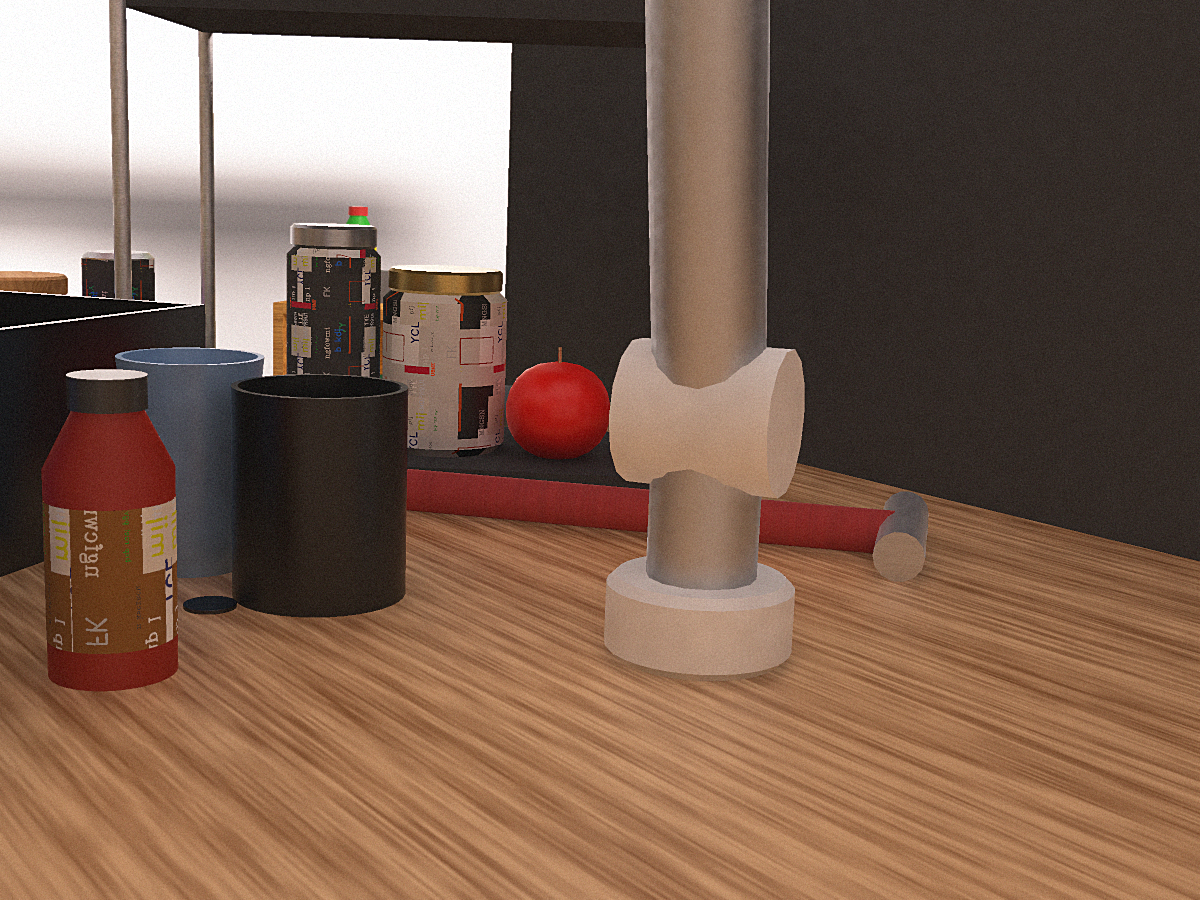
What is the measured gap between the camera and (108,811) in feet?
1.503

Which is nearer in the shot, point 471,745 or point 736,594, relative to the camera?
point 471,745

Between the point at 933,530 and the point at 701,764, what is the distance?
41.2cm

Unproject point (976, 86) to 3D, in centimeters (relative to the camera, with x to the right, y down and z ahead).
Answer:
(24.0, -23.2, 93.1)

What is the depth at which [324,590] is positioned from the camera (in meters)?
0.664

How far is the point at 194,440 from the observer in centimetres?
70.3

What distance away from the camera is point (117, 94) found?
2.930 feet

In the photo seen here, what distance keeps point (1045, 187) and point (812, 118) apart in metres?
0.208

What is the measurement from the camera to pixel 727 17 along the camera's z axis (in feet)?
1.771

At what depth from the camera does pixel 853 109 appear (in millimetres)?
1015

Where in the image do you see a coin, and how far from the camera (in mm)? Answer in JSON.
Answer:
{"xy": [210, 605], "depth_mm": 671}

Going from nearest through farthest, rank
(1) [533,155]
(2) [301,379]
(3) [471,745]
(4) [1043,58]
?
(3) [471,745]
(2) [301,379]
(4) [1043,58]
(1) [533,155]

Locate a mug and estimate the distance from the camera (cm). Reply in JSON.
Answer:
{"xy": [318, 494], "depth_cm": 65.5}

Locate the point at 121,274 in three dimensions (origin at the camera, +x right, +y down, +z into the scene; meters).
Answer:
(-0.299, -0.110, 0.913)

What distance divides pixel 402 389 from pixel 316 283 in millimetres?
303

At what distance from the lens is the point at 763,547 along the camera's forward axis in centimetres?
82.7

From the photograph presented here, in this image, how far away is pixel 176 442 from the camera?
2.303 ft

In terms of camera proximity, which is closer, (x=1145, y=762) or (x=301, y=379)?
(x=1145, y=762)

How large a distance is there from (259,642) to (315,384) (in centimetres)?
15.0
